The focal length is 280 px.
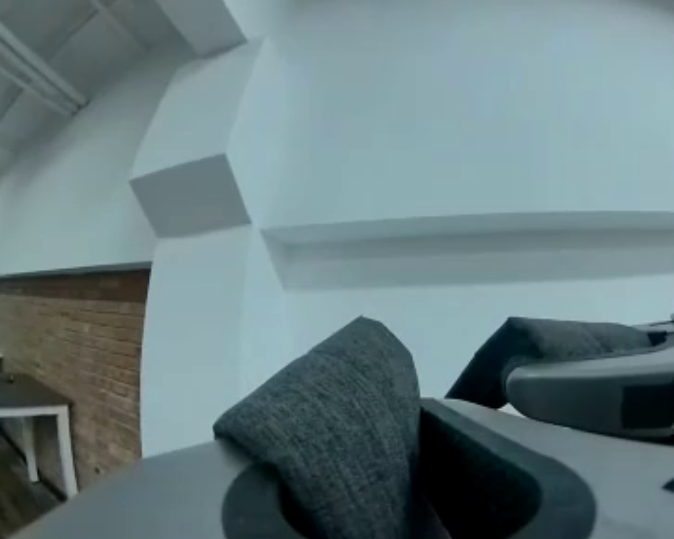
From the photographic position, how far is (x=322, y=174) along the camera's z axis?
82.1cm

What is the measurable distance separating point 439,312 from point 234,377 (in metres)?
0.587

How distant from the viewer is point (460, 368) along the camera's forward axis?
702 millimetres

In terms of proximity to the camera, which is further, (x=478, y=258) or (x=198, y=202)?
(x=198, y=202)

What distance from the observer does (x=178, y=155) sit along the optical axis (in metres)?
0.782

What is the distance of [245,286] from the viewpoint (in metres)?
0.781

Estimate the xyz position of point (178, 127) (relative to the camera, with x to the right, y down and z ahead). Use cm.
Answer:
(-52.4, -44.2, 83.1)

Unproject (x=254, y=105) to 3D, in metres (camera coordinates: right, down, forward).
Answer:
(-0.268, -0.497, 0.808)

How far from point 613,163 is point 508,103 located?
36.8cm

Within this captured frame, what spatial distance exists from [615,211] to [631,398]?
2.549 ft

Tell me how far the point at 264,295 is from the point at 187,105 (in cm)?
68.6

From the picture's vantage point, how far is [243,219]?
2.682 ft

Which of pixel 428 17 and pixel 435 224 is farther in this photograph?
pixel 428 17

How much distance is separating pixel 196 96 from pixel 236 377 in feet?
2.919

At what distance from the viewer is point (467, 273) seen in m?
0.749

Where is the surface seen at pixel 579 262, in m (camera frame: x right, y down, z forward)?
(0.697, -0.020, 0.629)

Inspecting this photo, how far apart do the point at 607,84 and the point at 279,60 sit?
1.193 metres

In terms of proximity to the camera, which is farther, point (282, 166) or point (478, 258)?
point (282, 166)

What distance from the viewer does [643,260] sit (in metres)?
0.547

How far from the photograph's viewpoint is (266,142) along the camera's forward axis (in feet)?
2.846

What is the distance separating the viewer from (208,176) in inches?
30.06
